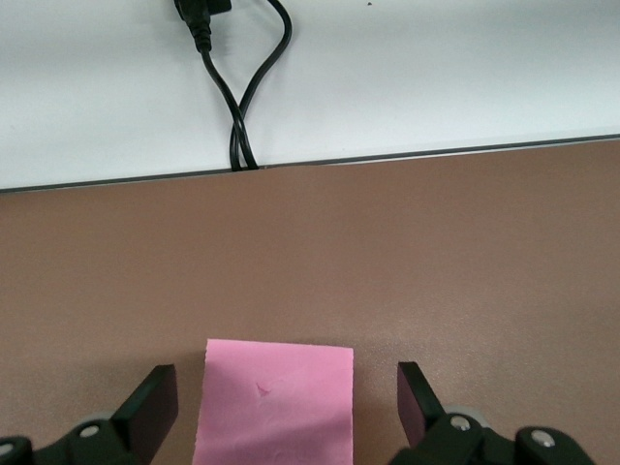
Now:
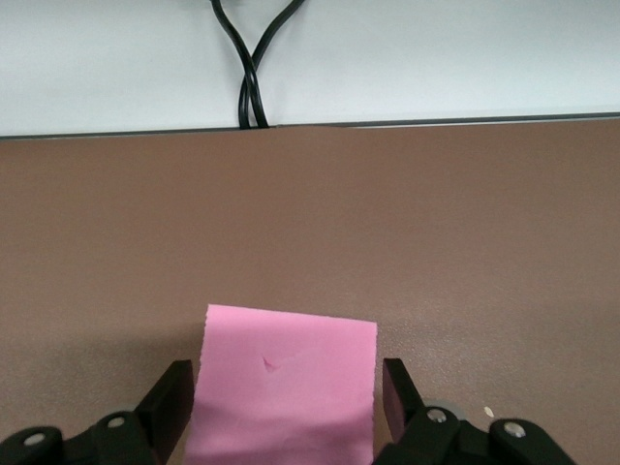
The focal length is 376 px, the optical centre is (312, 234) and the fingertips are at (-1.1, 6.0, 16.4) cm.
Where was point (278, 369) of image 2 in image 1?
[269, 393]
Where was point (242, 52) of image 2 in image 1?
[230, 101]
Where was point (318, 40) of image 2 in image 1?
[300, 84]
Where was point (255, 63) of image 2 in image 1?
[242, 110]
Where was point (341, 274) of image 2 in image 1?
[328, 301]
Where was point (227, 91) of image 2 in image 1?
[218, 136]
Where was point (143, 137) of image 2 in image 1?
[143, 182]
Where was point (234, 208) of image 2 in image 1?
[229, 245]
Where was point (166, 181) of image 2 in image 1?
[165, 222]
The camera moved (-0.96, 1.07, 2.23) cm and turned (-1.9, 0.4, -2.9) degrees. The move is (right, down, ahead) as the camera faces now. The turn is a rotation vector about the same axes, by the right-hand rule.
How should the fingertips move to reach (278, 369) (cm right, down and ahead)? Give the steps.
Same point in image 1: (269, 393)
Lens distortion: small
With the camera's turn undone = (269, 393) rotated by (1.9, -0.4, 2.9) degrees = (259, 376)
Parallax in x = 259 − 278 = -19 px
Pixels from centre = 259 − 312 = -53 px
Depth = (focal length × move right − pixels from centre × move ahead) / parallax = (376 × (-0.96) − (-53) × 2.23) / (-19) = (-360.96 − (-118.19)) / (-19) = -242.77 / (-19) = 12.8 cm
Right of the camera = (x − centre x) × depth / focal length = (278 − 312) × 12.8 / 376 = -1.2 cm
Down from the camera = (y − centre y) × depth / focal length = (369 − 234) × 12.8 / 376 = 4.6 cm
Offset = (right, down, depth) − fingertips = (-1.2, 4.6, 12.8) − (-1.1, 6.0, 16.4) = (-0.1, -1.4, -3.6) cm
Between the fingers? maybe
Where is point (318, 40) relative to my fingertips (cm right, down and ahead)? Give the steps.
Same point in image 1: (300, 84)
Lens distortion: small
With the camera's turn undone = (300, 84) rotated by (1.9, -0.4, 2.9) degrees = (305, 69)
Parallax in y = 69 − 40 = 29 px
Pixels from centre = 69 − 234 = -165 px
Depth = (focal length × move down − pixels from centre × move ahead) / parallax = (376 × 1.07 − (-165) × 2.23) / 29 = (402.32 − (-367.95)) / 29 = 770.27 / 29 = 26.6 cm
Right of the camera = (x − centre x) × depth / focal length = (318 − 312) × 26.6 / 376 = 0.4 cm
Down from the camera = (y − centre y) × depth / focal length = (40 − 234) × 26.6 / 376 = -13.7 cm
Offset = (right, down, depth) − fingertips = (0.4, -13.7, 26.6) − (-1.1, 6.0, 16.4) = (1.5, -19.7, 10.2) cm
Between the fingers? no
